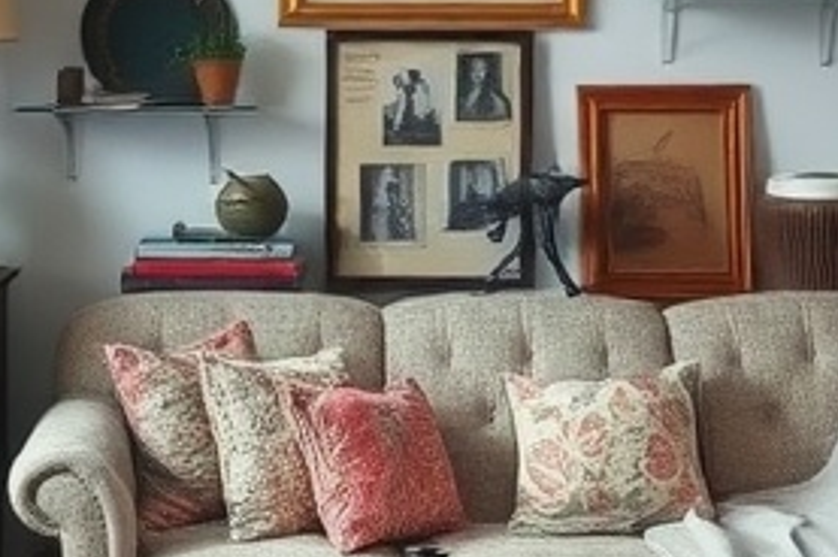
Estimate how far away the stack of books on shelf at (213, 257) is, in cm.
546.5
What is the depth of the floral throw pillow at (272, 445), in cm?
494.5
